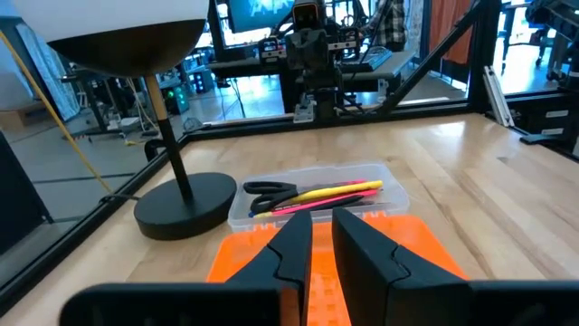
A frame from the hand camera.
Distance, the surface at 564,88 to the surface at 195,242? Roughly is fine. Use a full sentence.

As the crow flies, the surface at 564,88 to the surface at 195,242 is 89 cm.

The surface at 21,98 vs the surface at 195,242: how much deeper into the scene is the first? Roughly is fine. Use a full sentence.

From the camera, the surface at 21,98 is more distant than the surface at 195,242 by 361 cm.

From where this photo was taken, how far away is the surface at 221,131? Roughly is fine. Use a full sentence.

From where the picture was taken, the surface at 221,131 is about 77 cm away.

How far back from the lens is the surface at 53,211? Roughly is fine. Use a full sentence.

The camera is separated from the surface at 53,211 by 226 cm.

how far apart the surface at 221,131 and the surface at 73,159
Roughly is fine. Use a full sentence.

The distance separating the surface at 221,131 and the surface at 73,159 is roughly 341 cm.

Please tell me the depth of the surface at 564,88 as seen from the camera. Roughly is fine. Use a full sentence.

The camera is separated from the surface at 564,88 by 70 cm.

